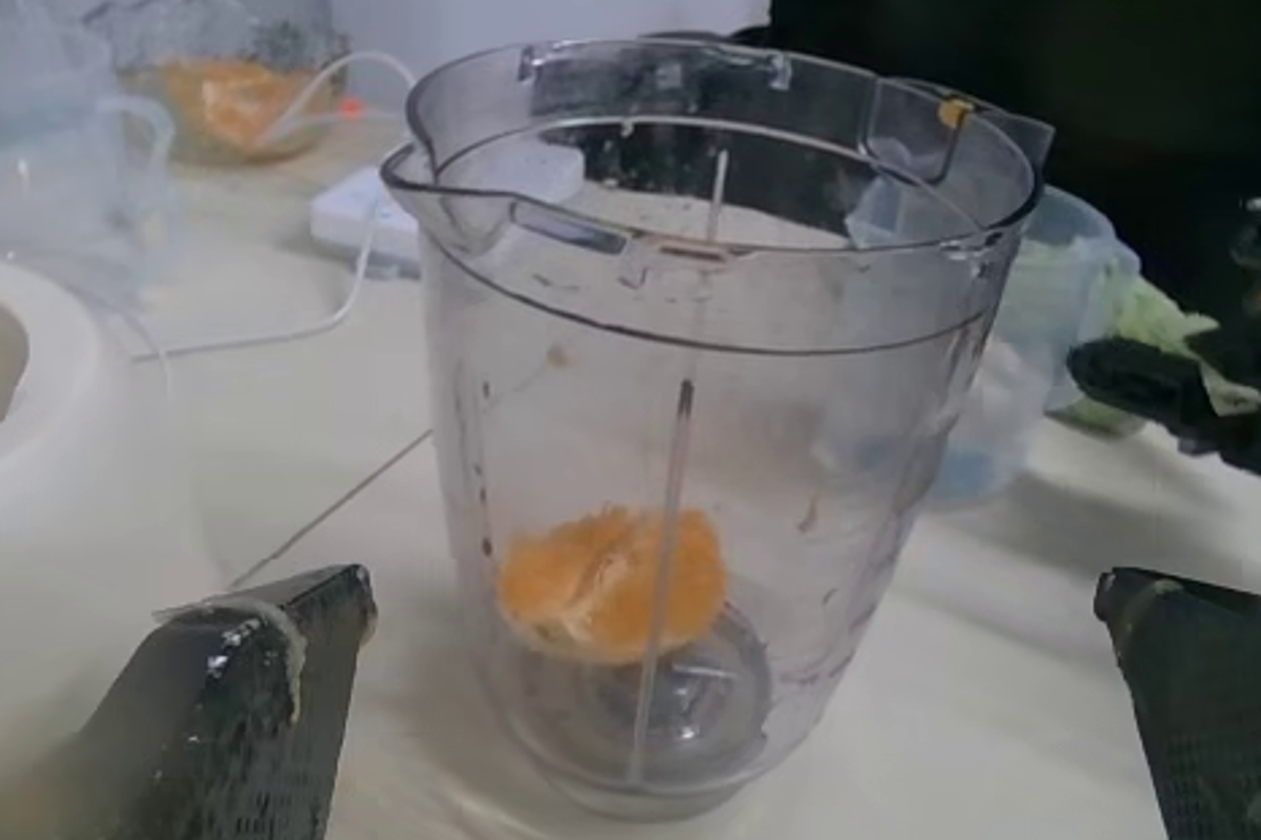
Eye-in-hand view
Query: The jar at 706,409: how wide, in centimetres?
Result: 11.4 cm
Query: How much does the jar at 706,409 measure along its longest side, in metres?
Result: 0.183 m
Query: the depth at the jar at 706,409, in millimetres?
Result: 188 mm
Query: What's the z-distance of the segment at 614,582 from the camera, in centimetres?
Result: 22.2 cm
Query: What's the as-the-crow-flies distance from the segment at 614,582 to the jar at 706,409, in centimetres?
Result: 5.0 cm
